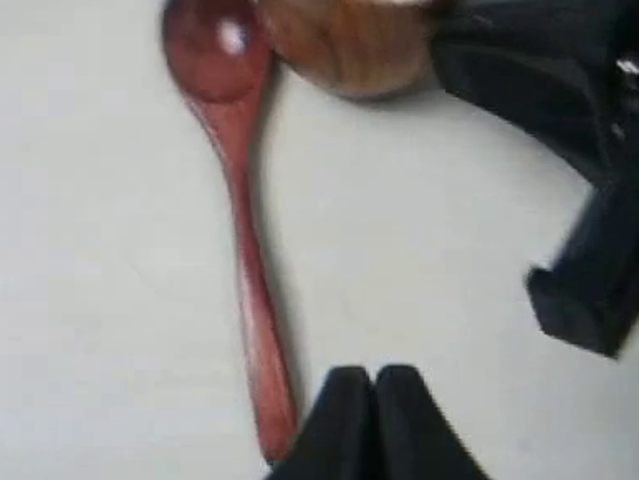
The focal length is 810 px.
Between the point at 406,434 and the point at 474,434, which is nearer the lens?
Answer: The point at 406,434
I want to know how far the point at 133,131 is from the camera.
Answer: About 30.6cm
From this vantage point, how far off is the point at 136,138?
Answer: About 30.5cm
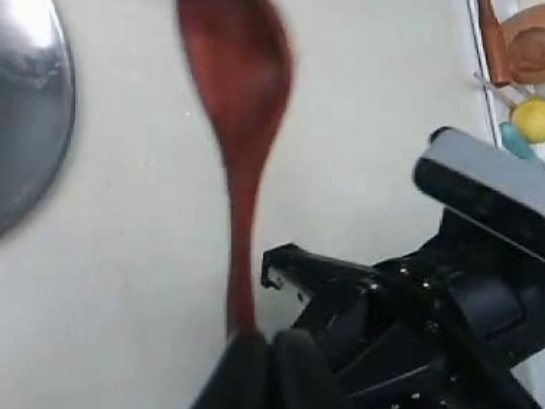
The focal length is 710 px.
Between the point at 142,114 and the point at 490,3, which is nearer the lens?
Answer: The point at 142,114
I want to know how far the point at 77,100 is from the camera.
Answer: About 39.4cm
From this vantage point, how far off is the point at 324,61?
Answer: About 62.4cm
